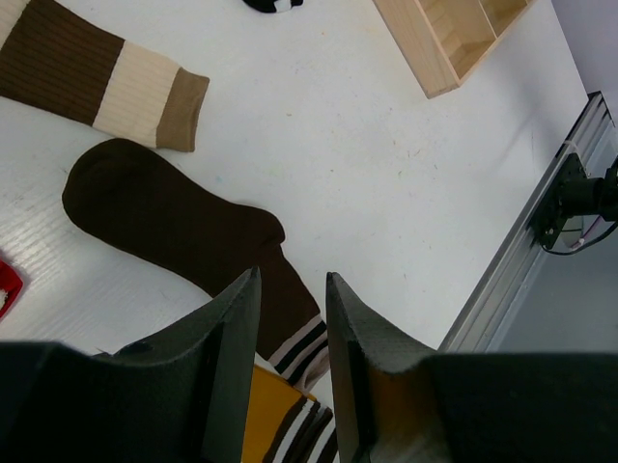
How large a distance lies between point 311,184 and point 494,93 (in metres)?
0.376

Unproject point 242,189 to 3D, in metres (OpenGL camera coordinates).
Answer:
(-0.062, 0.043, -0.364)

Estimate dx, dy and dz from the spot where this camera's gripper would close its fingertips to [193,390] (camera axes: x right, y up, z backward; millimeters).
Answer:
(-14, -10, 83)

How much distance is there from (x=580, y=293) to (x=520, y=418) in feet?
2.813

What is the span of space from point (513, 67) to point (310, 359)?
0.567m

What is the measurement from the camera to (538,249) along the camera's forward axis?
2.091 ft

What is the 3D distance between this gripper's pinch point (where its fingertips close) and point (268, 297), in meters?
0.223

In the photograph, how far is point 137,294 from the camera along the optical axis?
12.33 inches

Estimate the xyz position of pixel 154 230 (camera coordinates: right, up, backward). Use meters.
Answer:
(-0.126, 0.003, -0.312)

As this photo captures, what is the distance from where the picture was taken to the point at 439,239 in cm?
51.1

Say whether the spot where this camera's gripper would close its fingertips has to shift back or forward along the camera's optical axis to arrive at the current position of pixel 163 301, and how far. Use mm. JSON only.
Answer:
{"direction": "forward", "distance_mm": 175}

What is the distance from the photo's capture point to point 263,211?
0.355 metres

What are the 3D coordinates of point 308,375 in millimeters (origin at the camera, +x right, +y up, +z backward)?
(1, -144, -383)

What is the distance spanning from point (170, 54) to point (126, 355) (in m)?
0.330

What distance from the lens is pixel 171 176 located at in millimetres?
321

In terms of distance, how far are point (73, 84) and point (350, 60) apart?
286 millimetres

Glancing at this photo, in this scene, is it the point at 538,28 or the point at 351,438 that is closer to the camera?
the point at 351,438

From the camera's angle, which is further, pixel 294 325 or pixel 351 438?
pixel 294 325

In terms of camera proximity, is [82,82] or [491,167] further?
[491,167]

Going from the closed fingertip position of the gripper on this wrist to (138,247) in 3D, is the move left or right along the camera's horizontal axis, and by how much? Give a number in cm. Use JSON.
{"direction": "left", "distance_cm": 13.2}

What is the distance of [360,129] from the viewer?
0.441 metres

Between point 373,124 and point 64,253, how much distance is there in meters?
0.344

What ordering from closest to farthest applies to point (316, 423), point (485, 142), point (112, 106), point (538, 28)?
1. point (112, 106)
2. point (316, 423)
3. point (485, 142)
4. point (538, 28)

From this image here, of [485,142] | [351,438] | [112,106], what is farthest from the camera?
[485,142]

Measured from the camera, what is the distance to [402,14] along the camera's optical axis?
44.2cm

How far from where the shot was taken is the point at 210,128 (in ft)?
1.140

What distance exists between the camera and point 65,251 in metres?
0.287
